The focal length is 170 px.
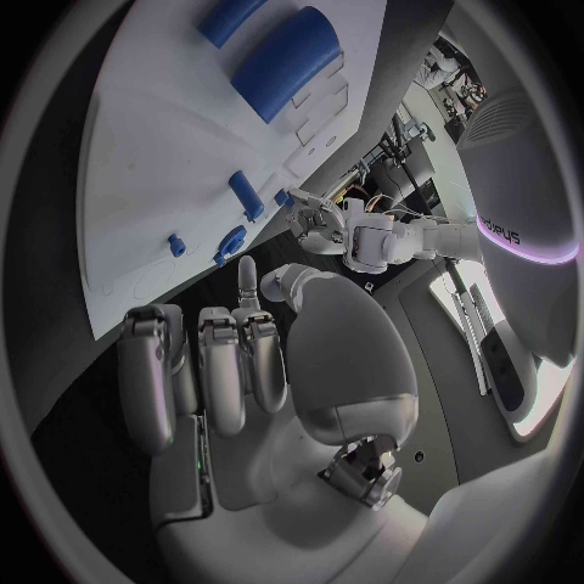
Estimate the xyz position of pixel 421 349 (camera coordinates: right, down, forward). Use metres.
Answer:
(1.781, 0.634, 1.705)

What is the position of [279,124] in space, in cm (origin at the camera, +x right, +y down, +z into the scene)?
(-0.9, -13.3, 13.1)

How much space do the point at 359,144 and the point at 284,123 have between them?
1.374ft

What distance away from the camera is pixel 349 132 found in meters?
0.256

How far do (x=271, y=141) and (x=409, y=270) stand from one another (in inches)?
135.42

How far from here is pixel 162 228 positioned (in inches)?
4.09

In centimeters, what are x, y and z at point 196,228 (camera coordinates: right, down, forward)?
(-9.7, -5.3, 15.2)

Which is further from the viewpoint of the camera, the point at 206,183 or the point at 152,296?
the point at 152,296

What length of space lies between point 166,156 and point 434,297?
115.79 inches

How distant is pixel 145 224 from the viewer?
0.085m

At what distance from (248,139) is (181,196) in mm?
72

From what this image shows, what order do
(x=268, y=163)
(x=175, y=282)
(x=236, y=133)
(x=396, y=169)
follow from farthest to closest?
(x=396, y=169) > (x=175, y=282) > (x=268, y=163) > (x=236, y=133)

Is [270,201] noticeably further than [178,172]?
Yes

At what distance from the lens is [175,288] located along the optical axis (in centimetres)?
25.4

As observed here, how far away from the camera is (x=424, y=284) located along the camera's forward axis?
2197 millimetres

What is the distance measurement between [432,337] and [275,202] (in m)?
2.474

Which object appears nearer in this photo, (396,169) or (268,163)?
(268,163)

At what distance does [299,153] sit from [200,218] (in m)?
0.156

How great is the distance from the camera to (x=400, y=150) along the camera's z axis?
618 millimetres

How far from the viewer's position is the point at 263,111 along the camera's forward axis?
71mm

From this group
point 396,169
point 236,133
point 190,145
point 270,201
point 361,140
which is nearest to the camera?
point 190,145

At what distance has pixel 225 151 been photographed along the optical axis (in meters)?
0.101

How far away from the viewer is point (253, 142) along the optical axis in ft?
0.423
